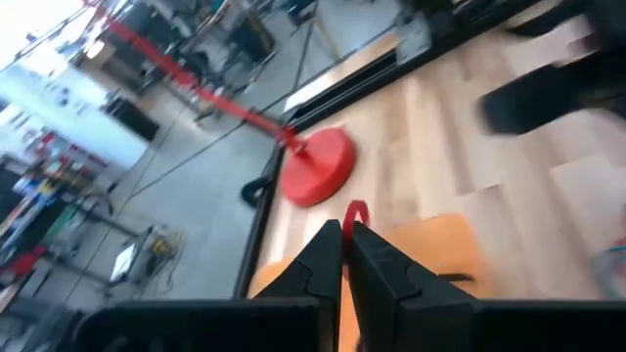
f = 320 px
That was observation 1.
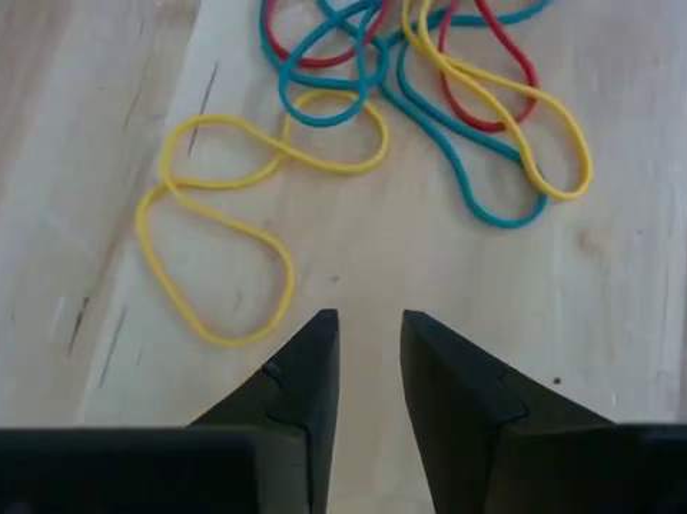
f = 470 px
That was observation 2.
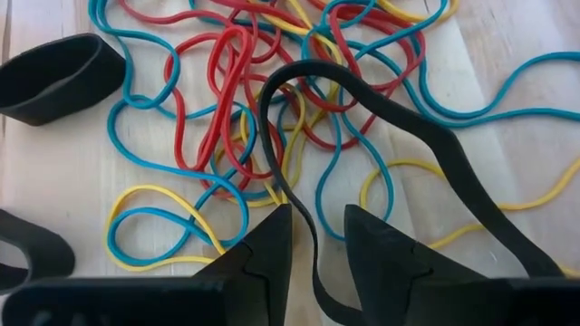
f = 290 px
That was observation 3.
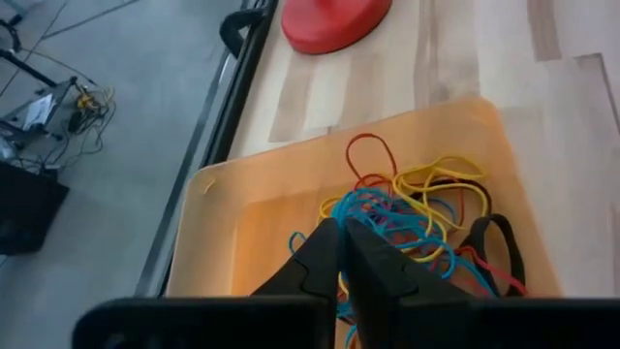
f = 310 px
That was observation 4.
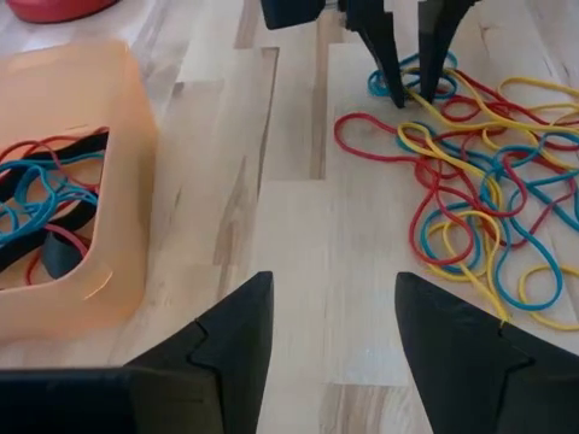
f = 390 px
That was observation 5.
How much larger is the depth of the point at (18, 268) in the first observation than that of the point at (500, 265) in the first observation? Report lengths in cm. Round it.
228
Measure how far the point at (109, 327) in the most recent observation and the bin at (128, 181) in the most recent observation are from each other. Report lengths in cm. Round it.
8
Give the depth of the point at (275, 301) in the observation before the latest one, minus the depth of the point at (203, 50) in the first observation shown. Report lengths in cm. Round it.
-440
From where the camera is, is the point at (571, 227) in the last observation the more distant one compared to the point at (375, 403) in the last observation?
yes
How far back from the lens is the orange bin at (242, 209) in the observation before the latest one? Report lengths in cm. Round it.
33
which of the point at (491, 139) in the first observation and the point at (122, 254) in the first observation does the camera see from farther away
point at (122, 254) in the first observation
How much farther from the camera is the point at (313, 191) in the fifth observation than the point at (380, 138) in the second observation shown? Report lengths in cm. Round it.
10
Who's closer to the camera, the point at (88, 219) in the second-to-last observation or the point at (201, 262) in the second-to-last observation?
point at (201, 262) in the second-to-last observation
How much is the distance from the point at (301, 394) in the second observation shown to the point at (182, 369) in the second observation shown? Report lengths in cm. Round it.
9
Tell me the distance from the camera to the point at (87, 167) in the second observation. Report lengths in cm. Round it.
15
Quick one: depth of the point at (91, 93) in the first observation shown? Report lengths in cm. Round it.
454
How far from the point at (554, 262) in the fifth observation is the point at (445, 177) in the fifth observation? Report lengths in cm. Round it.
8
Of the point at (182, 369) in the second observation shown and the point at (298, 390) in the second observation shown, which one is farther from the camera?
point at (182, 369) in the second observation shown
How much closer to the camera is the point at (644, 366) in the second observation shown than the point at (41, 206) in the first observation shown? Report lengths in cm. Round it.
249
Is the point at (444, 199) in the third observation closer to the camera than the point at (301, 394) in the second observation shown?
no
